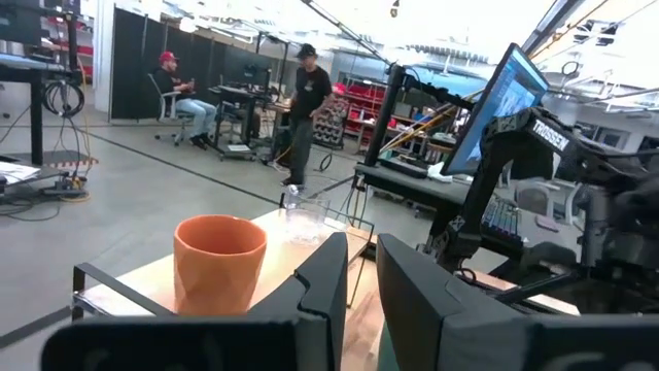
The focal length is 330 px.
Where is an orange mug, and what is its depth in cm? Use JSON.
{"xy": [220, 241], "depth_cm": 34.8}
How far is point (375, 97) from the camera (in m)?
4.98
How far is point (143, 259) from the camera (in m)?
2.10
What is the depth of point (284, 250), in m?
0.49
